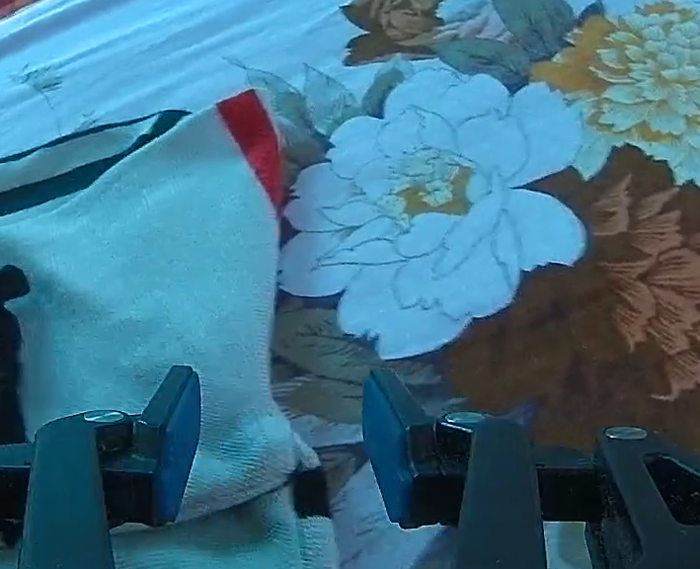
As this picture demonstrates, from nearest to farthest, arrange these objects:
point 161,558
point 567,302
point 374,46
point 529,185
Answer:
point 161,558, point 567,302, point 529,185, point 374,46

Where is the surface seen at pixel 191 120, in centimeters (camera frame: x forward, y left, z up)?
(32.0, 7.1, 7.3)

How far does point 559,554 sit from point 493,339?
83 millimetres

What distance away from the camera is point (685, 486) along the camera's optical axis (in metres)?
0.081

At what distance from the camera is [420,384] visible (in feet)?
0.752

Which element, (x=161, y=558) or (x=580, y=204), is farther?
(x=580, y=204)

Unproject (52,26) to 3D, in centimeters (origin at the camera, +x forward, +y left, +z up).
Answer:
(48.3, 21.6, 18.6)

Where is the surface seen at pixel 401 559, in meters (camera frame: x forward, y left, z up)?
(0.192, -0.015, -0.075)

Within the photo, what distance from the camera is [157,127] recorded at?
34.4 centimetres

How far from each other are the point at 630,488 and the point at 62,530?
0.202 ft

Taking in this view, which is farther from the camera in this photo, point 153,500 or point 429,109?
point 429,109

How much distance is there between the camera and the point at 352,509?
8.15 inches

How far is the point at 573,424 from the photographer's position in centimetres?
20.6

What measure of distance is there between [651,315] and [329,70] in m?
0.210

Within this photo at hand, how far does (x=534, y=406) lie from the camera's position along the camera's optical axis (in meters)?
0.214

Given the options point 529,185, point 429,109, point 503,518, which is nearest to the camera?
point 503,518

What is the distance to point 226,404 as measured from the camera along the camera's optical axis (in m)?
0.225

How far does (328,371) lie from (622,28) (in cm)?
21.7

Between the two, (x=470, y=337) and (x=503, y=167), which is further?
(x=503, y=167)

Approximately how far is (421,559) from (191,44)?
32.8 cm

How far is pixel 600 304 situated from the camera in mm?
229

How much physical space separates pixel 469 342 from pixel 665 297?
66 millimetres

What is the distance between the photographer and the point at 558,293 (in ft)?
0.778
